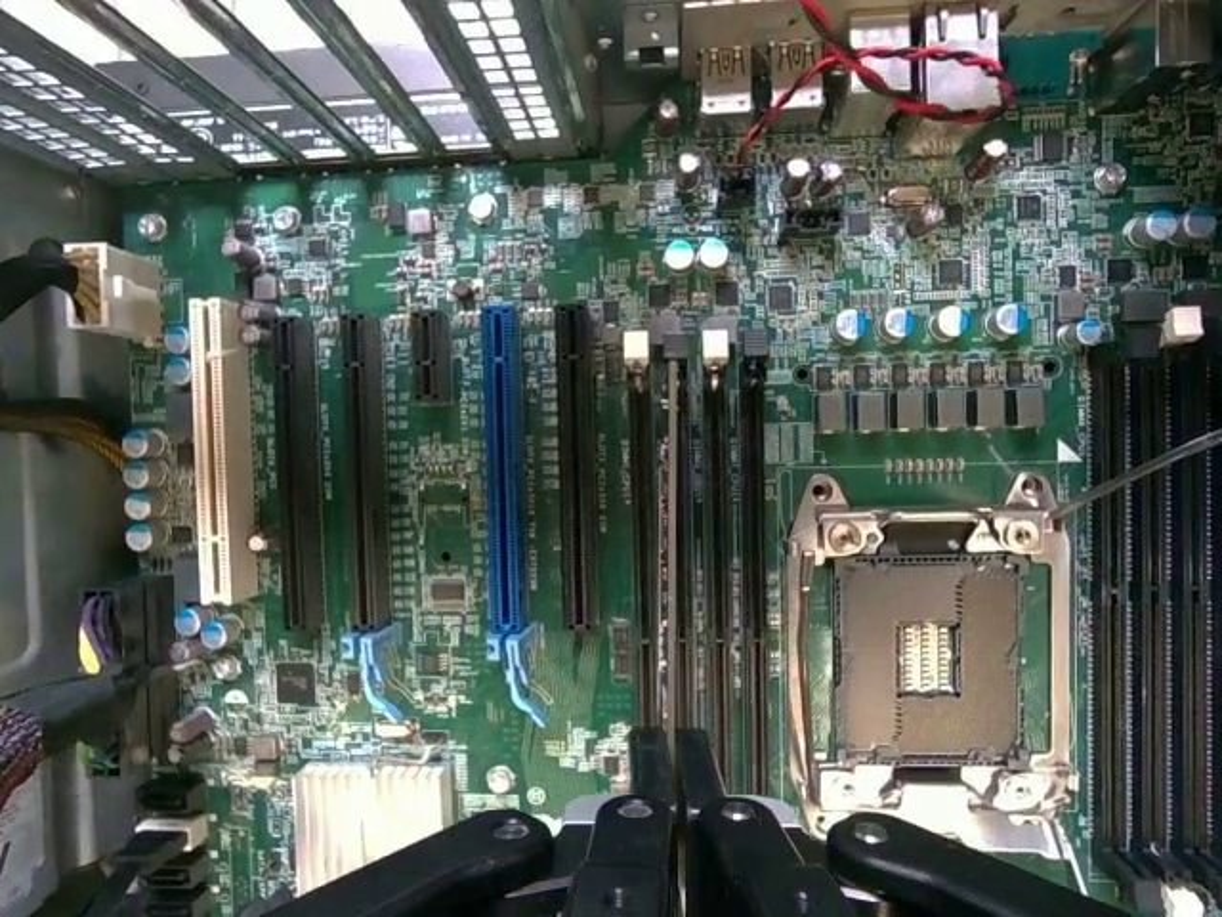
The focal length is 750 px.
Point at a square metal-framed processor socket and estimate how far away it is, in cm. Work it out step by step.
Location: (936, 648)
Edges: (789, 664), (1072, 664)
Size in the image = 1072 − 789 = 283 px
Actual size ≈ 7.7 cm
Distance from the camera = focal length × actual size ÷ size in the image = 750 × 7.7 ÷ 283 = 20.4 cm
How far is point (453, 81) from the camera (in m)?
0.167
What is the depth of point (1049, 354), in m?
0.203
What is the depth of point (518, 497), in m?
0.211
